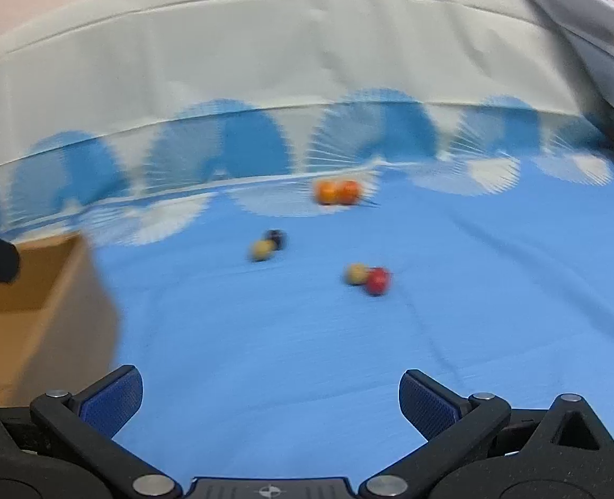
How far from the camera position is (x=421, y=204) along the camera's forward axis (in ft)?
2.05

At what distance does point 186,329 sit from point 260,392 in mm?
130

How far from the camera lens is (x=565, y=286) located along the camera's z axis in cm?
43.6

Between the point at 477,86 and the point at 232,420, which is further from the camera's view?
the point at 477,86

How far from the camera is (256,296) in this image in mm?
472

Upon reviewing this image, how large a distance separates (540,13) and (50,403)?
103.4 cm

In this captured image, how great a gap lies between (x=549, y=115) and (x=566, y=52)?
0.18 metres

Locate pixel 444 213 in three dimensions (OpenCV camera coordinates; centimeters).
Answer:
(21.8, -5.8, 60.0)

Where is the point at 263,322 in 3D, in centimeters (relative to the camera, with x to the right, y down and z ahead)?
(-4.9, 8.1, 43.6)

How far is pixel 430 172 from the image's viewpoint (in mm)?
711

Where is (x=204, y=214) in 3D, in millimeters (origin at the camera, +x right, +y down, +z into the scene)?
(-169, -60, 643)

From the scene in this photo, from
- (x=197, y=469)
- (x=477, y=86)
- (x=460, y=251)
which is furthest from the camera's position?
(x=477, y=86)

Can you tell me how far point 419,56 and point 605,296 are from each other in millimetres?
533

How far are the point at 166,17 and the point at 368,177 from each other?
0.47 metres

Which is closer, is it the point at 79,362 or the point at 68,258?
the point at 79,362

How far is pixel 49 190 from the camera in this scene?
63.7 cm

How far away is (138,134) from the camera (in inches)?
25.28

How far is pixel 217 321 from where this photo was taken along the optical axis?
0.44 meters

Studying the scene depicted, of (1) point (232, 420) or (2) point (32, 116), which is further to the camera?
(2) point (32, 116)

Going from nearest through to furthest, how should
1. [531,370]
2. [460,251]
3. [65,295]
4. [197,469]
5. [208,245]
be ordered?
1. [197,469]
2. [65,295]
3. [531,370]
4. [460,251]
5. [208,245]

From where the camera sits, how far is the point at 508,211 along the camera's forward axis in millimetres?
593

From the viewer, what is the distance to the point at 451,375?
1.161ft

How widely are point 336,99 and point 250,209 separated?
259mm
